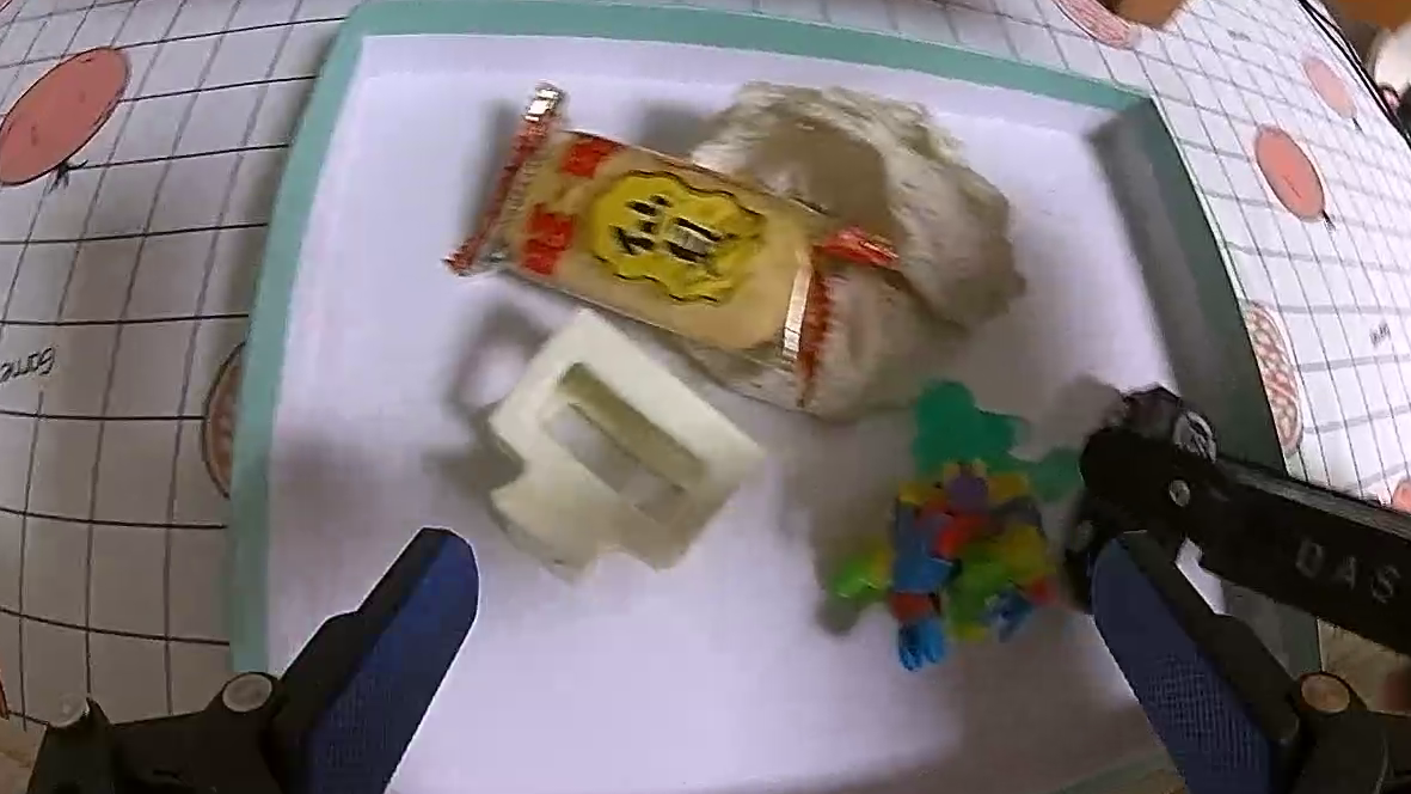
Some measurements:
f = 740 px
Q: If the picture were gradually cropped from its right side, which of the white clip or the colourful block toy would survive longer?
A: The white clip.
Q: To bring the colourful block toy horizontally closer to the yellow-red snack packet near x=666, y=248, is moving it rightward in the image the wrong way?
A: Yes.
